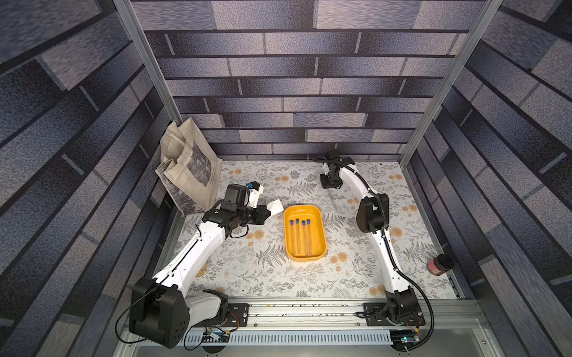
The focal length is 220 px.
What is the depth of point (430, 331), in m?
0.704
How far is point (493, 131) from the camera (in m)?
0.712
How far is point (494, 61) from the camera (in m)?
0.712
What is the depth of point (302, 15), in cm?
75.9
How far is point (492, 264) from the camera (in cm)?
71.8
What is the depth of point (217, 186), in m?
1.120
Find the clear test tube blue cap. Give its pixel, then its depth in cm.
(291, 221), 98.8 cm
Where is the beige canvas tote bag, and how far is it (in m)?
(189, 170), 0.923 m
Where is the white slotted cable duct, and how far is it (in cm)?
(383, 338), 72.0 cm
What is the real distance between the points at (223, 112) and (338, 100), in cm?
54.8
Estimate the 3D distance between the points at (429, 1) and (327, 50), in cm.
35.6
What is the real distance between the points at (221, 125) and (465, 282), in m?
1.249
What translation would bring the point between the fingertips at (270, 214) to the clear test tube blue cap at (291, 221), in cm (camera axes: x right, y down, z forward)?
8.5, 5.9, 16.5
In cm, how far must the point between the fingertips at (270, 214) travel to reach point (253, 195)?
11.8
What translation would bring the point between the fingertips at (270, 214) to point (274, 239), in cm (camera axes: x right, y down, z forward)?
0.8, 12.7, 11.3
